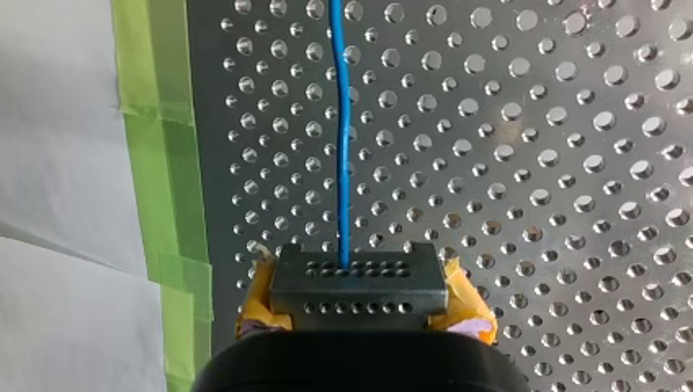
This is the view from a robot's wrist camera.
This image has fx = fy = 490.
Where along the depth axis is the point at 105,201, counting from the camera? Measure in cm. 33.7
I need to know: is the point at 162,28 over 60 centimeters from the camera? no
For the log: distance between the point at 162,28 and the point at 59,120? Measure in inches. 4.2
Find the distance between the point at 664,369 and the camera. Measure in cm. 25.5
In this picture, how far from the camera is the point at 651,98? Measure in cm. 21.2
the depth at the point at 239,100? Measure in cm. 27.6
